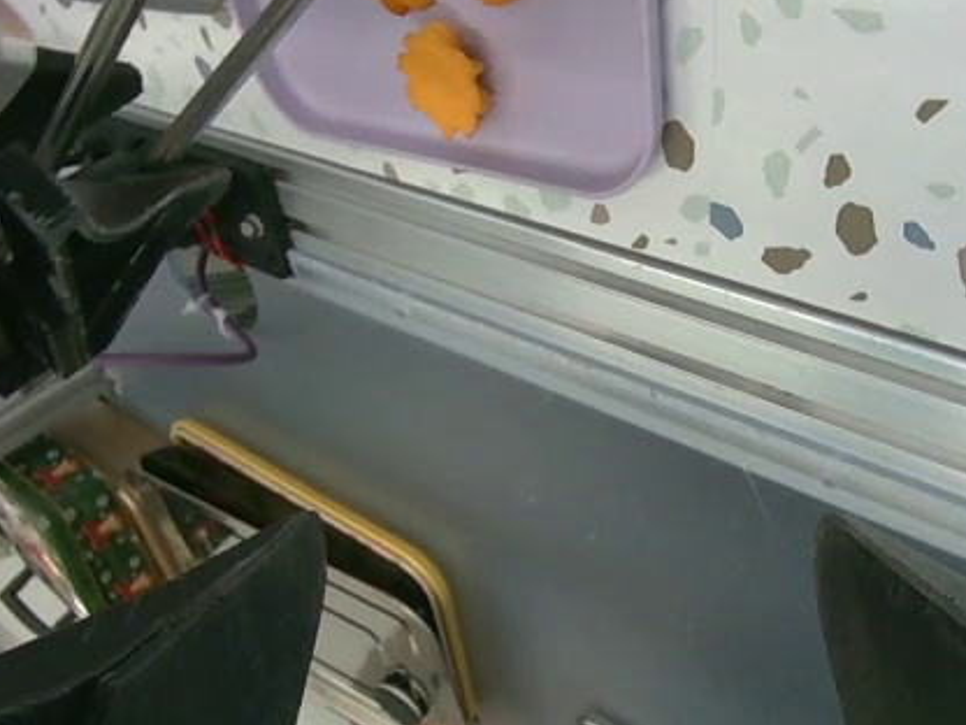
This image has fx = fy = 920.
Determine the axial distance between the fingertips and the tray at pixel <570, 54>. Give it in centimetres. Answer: I'd say 23.1 centimetres.
